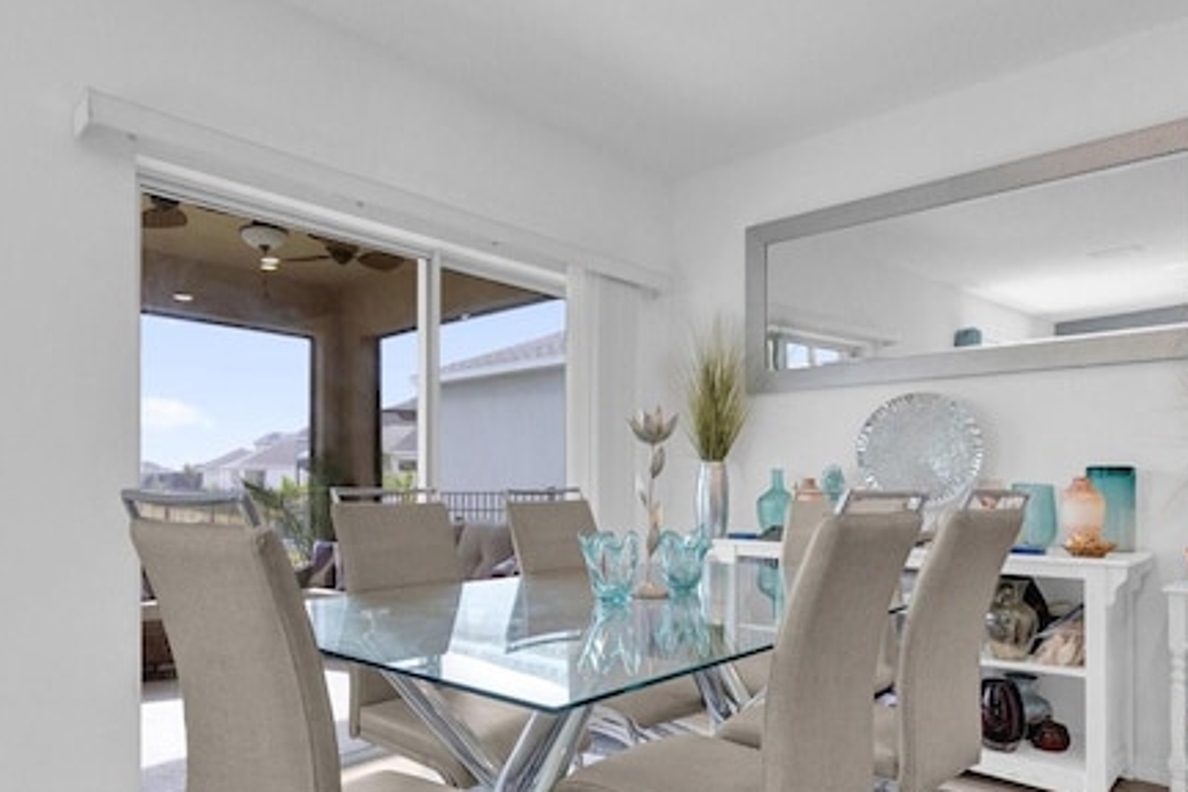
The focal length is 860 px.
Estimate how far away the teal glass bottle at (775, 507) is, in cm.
386.9
